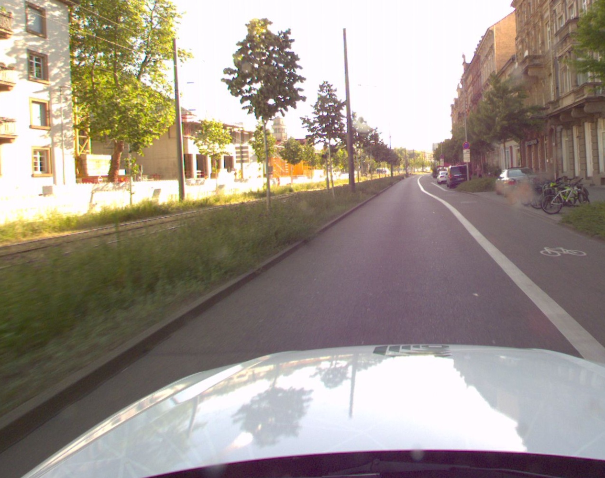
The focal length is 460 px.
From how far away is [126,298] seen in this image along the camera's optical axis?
6.13 metres

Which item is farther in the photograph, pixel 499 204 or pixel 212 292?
pixel 499 204

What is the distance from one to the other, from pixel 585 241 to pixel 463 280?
167 inches

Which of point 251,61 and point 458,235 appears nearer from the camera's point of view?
point 458,235

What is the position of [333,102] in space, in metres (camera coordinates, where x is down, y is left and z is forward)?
(-6.21, -1.51, 21.11)

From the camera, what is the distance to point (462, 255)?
8107 mm

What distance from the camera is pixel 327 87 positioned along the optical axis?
21599 mm

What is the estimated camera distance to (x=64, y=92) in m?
37.1

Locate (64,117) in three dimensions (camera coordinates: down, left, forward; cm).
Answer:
(-888, 1658, 3727)

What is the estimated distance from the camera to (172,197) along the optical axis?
2969cm

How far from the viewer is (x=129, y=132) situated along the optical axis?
24.1 m

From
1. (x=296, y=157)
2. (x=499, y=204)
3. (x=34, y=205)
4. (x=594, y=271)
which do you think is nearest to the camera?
(x=594, y=271)

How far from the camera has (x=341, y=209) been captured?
1750 centimetres

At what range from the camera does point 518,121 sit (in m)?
27.6

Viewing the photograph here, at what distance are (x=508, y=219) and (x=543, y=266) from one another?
6697 mm

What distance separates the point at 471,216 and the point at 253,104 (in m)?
7.62

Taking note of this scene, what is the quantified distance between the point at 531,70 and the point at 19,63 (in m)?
35.5

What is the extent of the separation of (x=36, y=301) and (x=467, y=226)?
32.4 ft

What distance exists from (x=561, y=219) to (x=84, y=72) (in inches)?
1728

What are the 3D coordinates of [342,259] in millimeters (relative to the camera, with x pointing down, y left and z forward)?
(360, -788, 8511)

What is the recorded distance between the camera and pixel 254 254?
27.6 feet

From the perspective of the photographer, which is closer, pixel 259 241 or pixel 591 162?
pixel 259 241

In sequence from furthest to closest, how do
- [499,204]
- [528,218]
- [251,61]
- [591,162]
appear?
[591,162] → [499,204] → [528,218] → [251,61]
